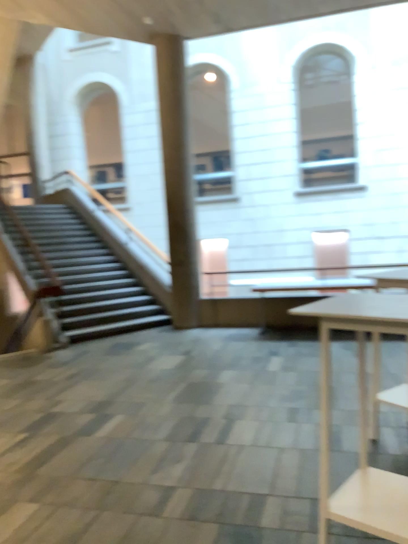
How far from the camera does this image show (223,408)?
3.99 meters

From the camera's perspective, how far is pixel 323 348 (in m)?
1.98

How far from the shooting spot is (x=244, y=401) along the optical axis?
4.11m

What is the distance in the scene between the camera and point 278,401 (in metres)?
4.07

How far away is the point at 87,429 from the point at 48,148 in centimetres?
222

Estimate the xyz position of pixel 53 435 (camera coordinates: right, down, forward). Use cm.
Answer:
(-121, 132, 366)

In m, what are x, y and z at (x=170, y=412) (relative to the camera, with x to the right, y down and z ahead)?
(-0.30, 1.23, 3.97)

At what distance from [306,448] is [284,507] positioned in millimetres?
711

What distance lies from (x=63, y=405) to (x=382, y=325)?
340cm

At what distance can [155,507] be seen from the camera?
8.49ft

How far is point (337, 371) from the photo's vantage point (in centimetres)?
456

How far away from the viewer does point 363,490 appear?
2131 millimetres

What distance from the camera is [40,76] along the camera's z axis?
3477mm

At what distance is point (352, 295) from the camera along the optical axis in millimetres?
2027

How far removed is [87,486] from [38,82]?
9.44 feet

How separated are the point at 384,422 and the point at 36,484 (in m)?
2.39

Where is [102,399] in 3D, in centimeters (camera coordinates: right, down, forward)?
(-99, 124, 440)
